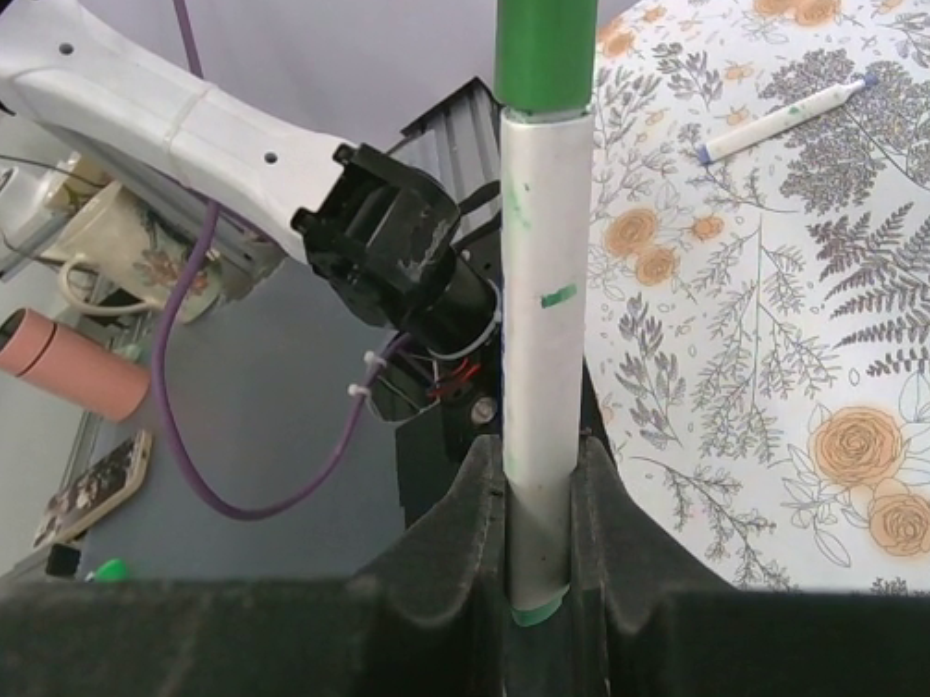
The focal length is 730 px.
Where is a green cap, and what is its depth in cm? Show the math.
Pixel: (551, 2)
Edge pixels: (498, 10), (596, 14)
Size in the image = sqrt((596 - 498)^2 + (14 - 10)^2) = 98 px
Real size ≈ 1.2 cm
Depth = focal length * real size / size in the image = 730 * 1.2 / 98 = 8.9 cm
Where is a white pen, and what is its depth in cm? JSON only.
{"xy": [550, 281], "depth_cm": 10.1}
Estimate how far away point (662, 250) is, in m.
0.456
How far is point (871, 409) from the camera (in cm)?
33.2
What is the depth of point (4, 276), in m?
1.149
